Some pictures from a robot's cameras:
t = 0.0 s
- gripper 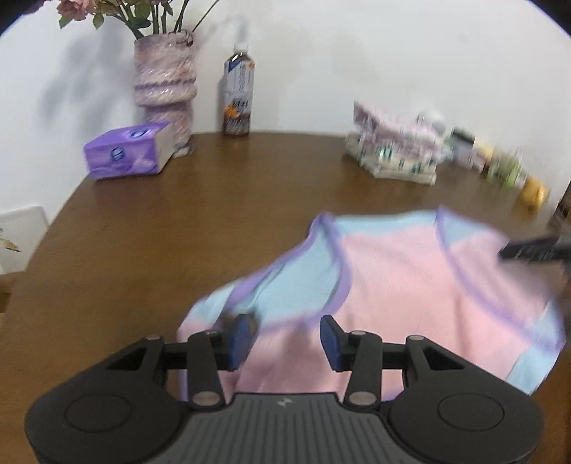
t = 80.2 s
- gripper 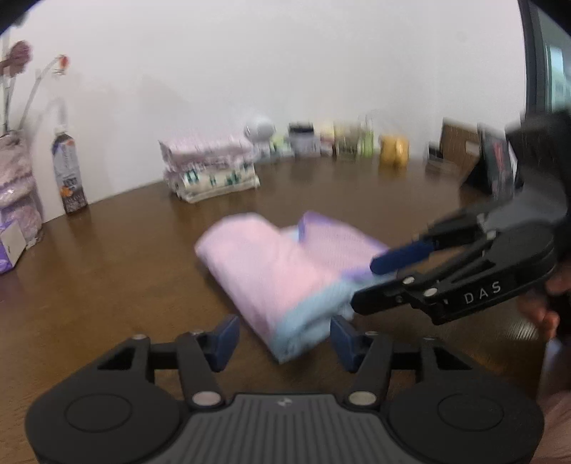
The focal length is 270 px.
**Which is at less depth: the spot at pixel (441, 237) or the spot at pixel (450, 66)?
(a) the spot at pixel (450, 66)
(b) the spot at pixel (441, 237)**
(b)

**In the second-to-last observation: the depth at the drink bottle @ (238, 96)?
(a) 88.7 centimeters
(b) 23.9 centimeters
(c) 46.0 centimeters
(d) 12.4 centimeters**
(c)

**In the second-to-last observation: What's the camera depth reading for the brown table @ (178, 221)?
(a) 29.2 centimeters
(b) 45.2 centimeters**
(a)

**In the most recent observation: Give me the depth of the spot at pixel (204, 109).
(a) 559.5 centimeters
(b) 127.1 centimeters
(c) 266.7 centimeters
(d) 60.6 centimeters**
(d)

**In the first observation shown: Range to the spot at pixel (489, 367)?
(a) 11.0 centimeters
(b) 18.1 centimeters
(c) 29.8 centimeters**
(b)

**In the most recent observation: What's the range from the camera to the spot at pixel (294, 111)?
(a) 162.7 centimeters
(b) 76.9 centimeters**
(b)

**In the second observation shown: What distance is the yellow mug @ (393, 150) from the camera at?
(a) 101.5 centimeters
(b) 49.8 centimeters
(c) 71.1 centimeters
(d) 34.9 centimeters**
(c)

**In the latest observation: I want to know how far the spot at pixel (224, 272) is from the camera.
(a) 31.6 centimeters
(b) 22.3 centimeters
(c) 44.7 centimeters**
(b)

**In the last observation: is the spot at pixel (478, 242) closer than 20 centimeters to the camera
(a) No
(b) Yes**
(b)

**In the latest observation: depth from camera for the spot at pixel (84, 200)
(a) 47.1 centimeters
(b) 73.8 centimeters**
(a)

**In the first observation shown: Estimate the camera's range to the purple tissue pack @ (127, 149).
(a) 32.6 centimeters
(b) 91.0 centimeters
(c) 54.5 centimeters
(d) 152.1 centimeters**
(a)

